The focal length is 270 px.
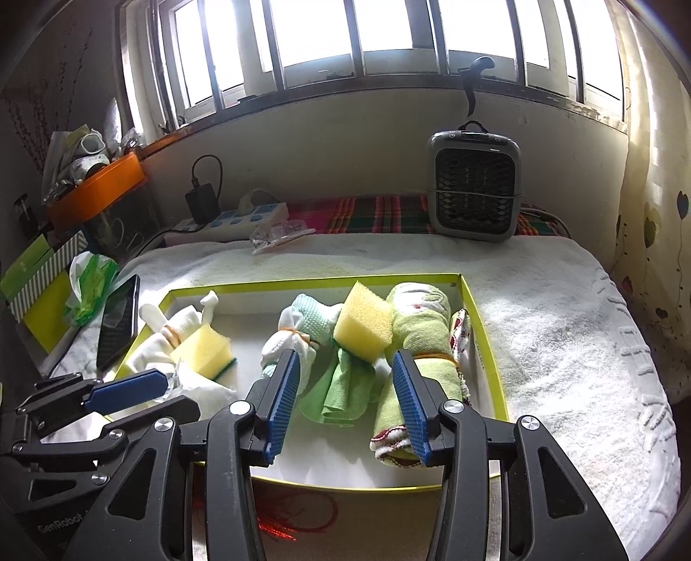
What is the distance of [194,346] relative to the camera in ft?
0.561

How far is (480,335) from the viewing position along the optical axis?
15.2cm

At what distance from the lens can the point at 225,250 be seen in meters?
0.343

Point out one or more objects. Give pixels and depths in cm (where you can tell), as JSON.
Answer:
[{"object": "folded green cloth", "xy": [346, 389], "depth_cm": 14.5}, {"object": "small grey heater", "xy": [475, 186], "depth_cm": 25.7}, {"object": "rolled green towel", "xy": [423, 332], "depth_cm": 13.8}, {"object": "orange shelf", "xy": [97, 190]}, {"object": "striped green box", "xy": [37, 281]}, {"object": "shallow tray", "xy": [484, 341], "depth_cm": 14.6}]

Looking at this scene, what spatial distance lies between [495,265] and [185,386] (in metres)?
0.287

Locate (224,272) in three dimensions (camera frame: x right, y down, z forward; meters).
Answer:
(-0.145, -0.022, 0.302)

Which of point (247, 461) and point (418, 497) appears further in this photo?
point (418, 497)

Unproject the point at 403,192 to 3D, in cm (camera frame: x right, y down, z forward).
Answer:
(10.5, -17.2, 44.0)

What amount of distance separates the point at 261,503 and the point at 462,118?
51.5 centimetres

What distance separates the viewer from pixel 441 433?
0.231 ft

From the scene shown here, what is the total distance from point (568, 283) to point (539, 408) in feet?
0.489

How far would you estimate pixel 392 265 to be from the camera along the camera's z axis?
0.273 metres

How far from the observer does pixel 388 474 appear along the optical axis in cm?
12.0

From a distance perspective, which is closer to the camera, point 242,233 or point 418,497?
point 418,497

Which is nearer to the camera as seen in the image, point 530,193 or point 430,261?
point 430,261

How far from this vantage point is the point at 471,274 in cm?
23.7

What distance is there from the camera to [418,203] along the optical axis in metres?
0.410

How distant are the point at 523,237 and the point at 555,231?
0.088 meters
